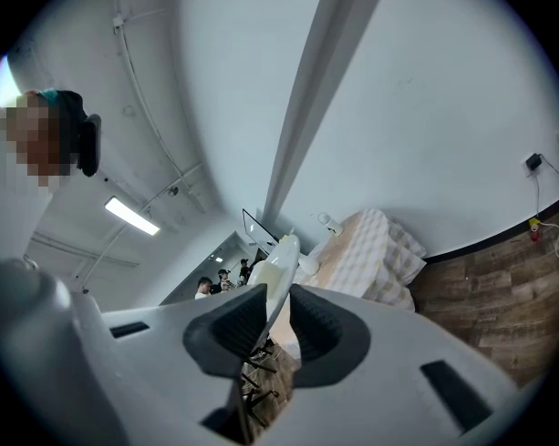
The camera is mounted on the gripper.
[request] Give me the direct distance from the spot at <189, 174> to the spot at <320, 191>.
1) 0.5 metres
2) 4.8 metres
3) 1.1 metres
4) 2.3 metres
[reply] 4) 2.3 metres
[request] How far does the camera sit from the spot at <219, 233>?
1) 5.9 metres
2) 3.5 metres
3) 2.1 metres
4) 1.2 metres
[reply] 2) 3.5 metres
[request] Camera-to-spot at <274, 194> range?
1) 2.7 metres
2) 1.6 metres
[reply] 2) 1.6 metres
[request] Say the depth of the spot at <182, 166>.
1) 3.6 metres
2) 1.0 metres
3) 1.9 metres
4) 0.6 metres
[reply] 3) 1.9 metres
